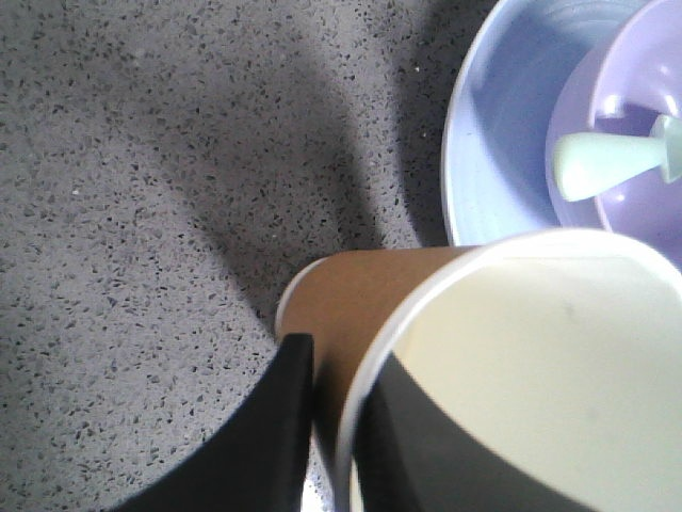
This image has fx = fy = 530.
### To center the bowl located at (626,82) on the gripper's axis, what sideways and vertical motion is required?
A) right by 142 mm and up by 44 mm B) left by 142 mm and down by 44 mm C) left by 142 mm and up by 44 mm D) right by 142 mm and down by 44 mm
A

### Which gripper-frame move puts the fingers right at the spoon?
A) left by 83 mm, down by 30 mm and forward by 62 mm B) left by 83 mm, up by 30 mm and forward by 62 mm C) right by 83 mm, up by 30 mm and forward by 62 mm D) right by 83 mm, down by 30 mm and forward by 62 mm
C

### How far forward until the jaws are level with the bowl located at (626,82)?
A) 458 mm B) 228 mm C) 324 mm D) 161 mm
D

